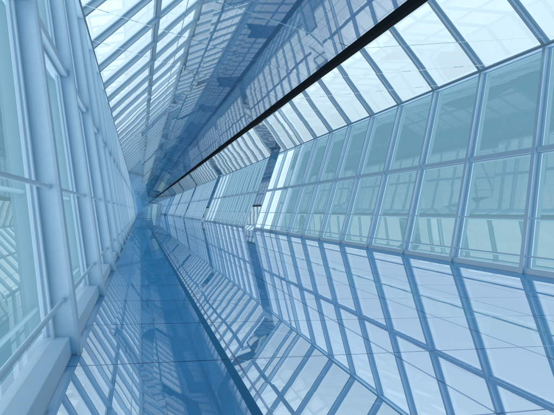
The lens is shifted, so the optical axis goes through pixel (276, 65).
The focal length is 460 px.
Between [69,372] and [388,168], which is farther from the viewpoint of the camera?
[388,168]

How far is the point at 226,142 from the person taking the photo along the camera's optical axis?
1948 centimetres

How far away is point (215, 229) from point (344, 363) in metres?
21.7

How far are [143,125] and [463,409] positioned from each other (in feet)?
60.3

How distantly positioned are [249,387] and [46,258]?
4.67ft

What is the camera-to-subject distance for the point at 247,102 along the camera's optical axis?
1241 cm

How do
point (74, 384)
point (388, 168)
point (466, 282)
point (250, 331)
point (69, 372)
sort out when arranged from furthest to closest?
1. point (388, 168)
2. point (466, 282)
3. point (250, 331)
4. point (69, 372)
5. point (74, 384)

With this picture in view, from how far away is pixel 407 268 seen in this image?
807 centimetres

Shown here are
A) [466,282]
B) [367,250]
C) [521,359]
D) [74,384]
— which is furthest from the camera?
[367,250]

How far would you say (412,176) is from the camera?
127 feet

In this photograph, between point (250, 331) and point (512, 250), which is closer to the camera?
point (250, 331)

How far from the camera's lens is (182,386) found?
2.25 metres

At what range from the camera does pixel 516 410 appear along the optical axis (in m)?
2.11

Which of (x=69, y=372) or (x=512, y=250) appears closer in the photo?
(x=69, y=372)

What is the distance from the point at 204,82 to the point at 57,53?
23.7 feet

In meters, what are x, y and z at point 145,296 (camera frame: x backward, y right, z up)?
(-4.55, -1.30, -2.30)

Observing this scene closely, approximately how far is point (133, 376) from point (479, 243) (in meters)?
43.8

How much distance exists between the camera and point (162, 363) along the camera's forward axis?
8.40 feet

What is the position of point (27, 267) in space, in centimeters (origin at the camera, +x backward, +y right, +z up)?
(-1392, -759, -617)

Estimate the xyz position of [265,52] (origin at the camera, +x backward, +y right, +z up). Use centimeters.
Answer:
(-877, -21, 25)

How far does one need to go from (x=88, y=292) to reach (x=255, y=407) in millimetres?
2702

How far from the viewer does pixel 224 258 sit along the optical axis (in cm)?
865

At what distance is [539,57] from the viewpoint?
4960cm
